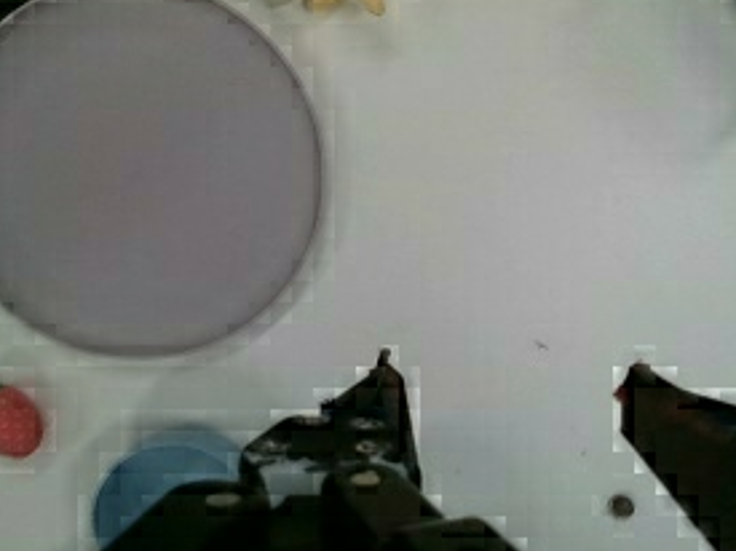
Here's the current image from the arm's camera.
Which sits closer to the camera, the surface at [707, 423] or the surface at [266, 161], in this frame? The surface at [707, 423].
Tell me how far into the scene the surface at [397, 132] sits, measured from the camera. About 55.8 centimeters.
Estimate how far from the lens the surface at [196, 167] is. About 53.3 centimeters.
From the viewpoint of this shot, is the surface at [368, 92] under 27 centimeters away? No.
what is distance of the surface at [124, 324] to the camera About 53.5 centimeters.
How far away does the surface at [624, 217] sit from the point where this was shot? About 55.8 centimeters.
